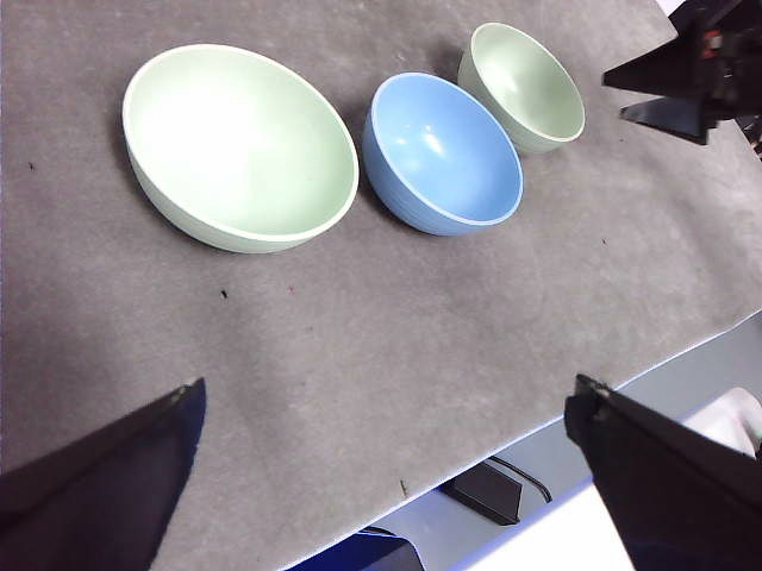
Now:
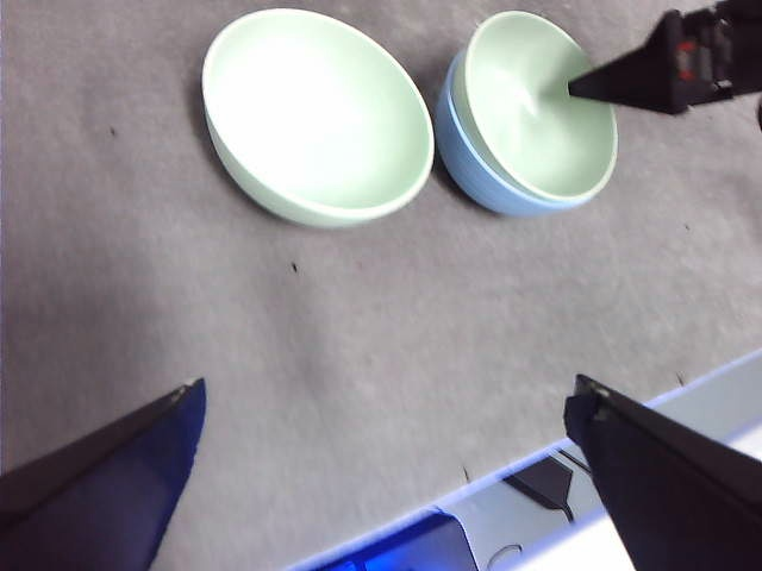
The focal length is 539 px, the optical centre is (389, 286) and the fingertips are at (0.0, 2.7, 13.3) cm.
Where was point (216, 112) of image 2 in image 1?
[138, 144]
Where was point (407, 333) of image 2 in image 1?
[341, 353]
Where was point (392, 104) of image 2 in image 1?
[315, 132]
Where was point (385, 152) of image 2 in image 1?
[310, 179]
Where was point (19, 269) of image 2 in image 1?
out of view
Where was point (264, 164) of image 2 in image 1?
[190, 194]
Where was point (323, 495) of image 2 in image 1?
[258, 519]
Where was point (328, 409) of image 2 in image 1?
[261, 433]
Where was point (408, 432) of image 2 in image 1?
[344, 450]
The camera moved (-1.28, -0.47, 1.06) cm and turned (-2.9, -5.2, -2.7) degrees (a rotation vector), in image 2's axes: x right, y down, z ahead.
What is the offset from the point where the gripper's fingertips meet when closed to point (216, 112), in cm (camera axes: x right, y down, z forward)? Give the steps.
Same point in image 1: (138, 144)
Lens distortion: small
Corrected for the turn = (138, 144) rotated by (2.9, 5.2, 2.7) degrees = (199, 110)
Shift in x = 199 - 216 = -17 px
Pixels from centre = 199 - 389 = -190 px
Depth = (focal length * move right - pixels from centre * move ahead) / shift = (539 * (-1.28) - (-190) * 1.06) / (-17) = (-689.92 - (-201.4)) / (-17) = -488.52 / (-17) = 28.7 cm
Right of the camera = (x - centre x) * depth / focal length = (216 - 389) * 28.7 / 539 = -9.2 cm
Down from the camera = (y - centre y) * depth / focal length = (112 - 286) * 28.7 / 539 = -9.3 cm
From the fingertips = (right, down, depth) - fingertips = (-9.2, -9.3, 28.7) - (0.0, 2.7, 13.3) = (-9.2, -12.0, 15.4) cm
Between the fingers? no
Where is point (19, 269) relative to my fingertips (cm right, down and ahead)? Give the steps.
Same point in image 1: out of view, so can't triangulate
Depth ~ 26.3 cm
Right of the camera ~ -17.9 cm
Down from the camera ~ -0.8 cm
From the fingertips = (right, down, depth) - fingertips = (-17.9, -0.8, 26.3) - (0.0, 2.7, 13.3) = (-17.9, -3.5, 13.0) cm
Between the fingers? no
